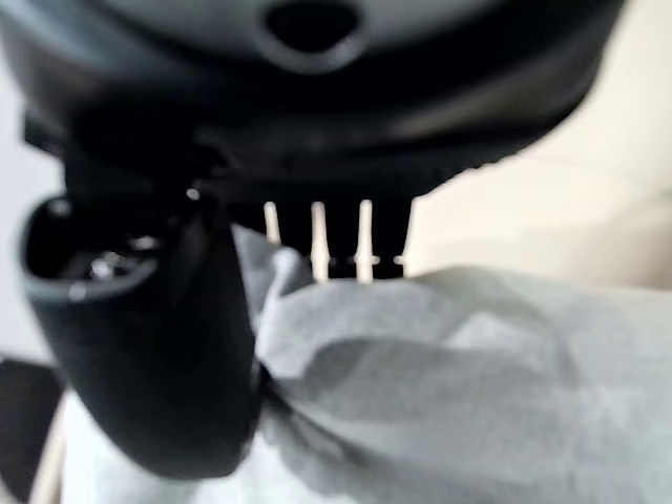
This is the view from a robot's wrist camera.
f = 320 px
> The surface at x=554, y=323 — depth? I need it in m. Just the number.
0.120
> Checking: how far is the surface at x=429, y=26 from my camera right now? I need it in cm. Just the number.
4.2
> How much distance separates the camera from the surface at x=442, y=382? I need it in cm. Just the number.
11.2
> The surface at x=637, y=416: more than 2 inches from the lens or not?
yes
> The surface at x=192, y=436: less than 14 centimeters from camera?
yes
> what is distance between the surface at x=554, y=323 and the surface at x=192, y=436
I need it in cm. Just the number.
12.6
